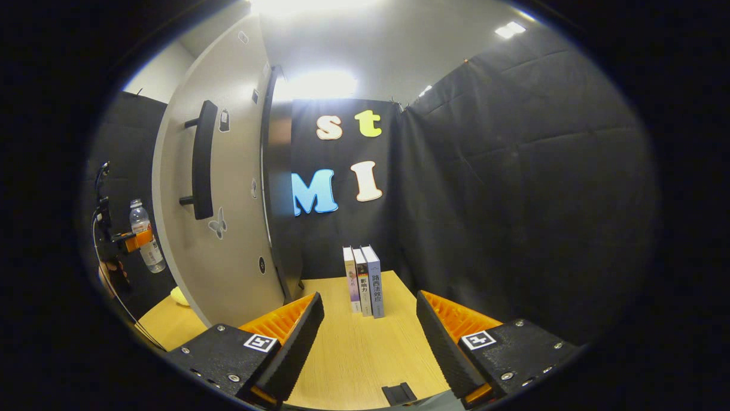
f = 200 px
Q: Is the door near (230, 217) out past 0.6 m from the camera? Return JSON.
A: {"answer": false}
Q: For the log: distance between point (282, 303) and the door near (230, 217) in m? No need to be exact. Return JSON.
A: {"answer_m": 0.35}
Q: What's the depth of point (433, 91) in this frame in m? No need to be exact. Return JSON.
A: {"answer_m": 0.91}
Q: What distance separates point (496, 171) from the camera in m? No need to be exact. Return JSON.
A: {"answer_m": 0.63}
